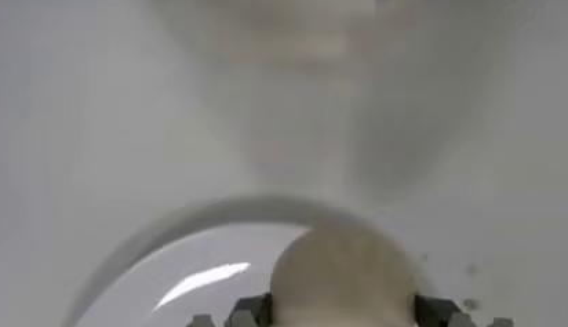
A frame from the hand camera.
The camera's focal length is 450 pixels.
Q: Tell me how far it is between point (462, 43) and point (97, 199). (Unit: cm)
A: Close to 36.1 centimeters.
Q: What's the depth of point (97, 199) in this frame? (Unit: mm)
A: About 388 millimeters from the camera.
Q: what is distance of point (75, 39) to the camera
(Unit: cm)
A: 41.4 centimeters.
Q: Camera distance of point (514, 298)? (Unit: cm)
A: Close to 38.9 centimeters.
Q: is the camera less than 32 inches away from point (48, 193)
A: Yes
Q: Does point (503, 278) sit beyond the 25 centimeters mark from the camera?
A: Yes
